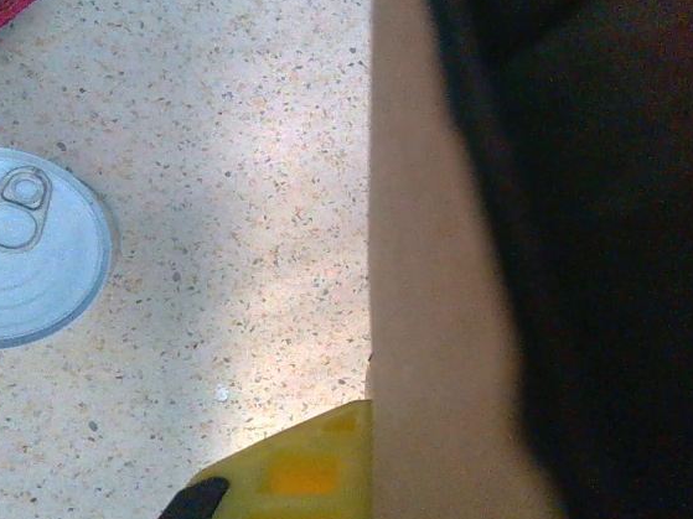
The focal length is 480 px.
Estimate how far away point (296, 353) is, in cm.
29.0
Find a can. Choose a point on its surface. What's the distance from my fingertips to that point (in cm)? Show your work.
Where the fingertips would meet: pixel (387, 426), depth ≈ 9.3 cm
Can: pixel (51, 238), depth ≈ 18.4 cm
Ahead = object depth - fingertip depth = 18.4 - 9.3 = 9.1 cm
Right of the fingertips ≈ -12.8 cm
Down from the fingertips ≈ -3.9 cm
Distance = √(ahead² + right² + down²) = √(9.1² + (-12.8)² + (-3.9)²) = 16.2 cm
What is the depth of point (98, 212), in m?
0.19
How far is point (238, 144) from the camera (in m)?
0.27
